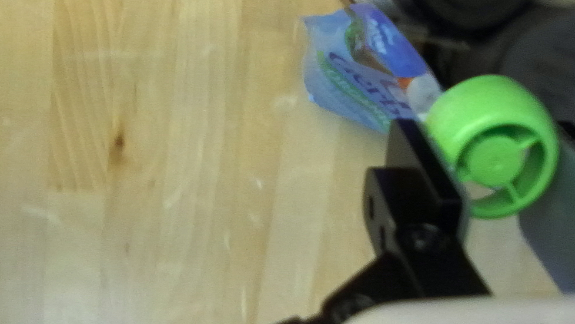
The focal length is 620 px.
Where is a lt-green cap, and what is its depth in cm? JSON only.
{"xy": [492, 129], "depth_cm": 14.5}
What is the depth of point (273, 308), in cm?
33.8
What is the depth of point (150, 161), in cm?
30.7
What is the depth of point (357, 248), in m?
0.33
